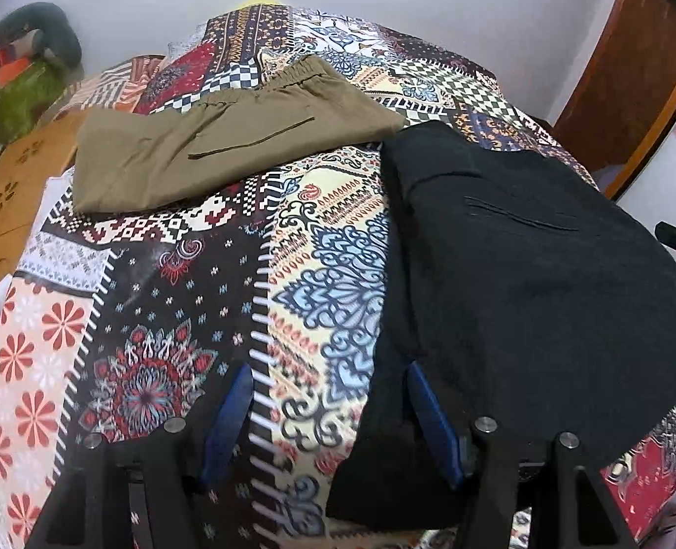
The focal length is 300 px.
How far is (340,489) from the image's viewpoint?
0.304 feet

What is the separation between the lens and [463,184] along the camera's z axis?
0.147 m

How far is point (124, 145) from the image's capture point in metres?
0.242

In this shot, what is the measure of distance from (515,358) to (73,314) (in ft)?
0.911

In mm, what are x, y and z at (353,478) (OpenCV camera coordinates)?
(6, 75, 94)

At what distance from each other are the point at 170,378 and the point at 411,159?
195 millimetres

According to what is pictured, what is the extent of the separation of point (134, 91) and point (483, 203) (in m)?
0.853

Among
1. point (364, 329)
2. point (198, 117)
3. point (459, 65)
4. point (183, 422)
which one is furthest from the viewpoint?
point (459, 65)

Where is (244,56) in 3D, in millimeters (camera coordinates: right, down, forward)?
(-147, -354, 380)

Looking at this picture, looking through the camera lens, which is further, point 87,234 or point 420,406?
point 87,234

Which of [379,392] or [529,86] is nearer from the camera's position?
[379,392]

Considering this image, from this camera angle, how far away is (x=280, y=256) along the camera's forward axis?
6.58 inches

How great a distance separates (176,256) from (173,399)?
10.8 centimetres

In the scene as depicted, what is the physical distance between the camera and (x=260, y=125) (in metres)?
0.249

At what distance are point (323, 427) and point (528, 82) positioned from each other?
2375 mm

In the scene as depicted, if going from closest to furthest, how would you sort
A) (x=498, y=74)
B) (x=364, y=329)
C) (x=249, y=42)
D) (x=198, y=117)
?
(x=364, y=329) → (x=198, y=117) → (x=249, y=42) → (x=498, y=74)

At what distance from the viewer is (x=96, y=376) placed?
0.141 meters

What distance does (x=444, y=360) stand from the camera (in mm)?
115

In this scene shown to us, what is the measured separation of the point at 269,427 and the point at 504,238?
13.5cm

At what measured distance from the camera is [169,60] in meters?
0.453

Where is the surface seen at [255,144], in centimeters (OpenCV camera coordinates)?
(-6.8, -11.0, 23.2)

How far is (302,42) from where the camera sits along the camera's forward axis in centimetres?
43.4

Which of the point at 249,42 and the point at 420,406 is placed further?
the point at 249,42
